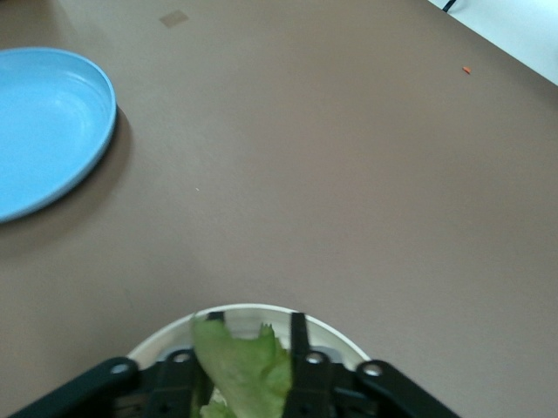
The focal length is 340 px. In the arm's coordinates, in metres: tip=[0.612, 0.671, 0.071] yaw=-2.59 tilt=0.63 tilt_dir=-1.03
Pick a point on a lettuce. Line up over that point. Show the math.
Lettuce: at (248, 370)
Where the gripper would land: (259, 333)
Offset right in the image ~ -0.002 m
Offset up in the image ~ -0.019 m
Image right, in the arm's axes = (cos(yaw), sin(yaw)) = (cos(-2.59), sin(-2.59)) = (-0.852, -0.524)
Image up, in the arm's axes = (-sin(yaw), cos(yaw)) = (0.524, -0.852)
Move = offset right * image right + offset up * image up = -0.002 * (-0.852, -0.524) + (-0.019) * (0.524, -0.852) = (-0.008, 0.017) m
New position = tip + move = (0.612, 0.671) + (-0.008, 0.017) = (0.604, 0.688) m
Distance to move = sqrt((-0.008)**2 + 0.017**2) = 0.019 m
Lined up already (within 0.02 m)? 0.019 < 0.02, so yes
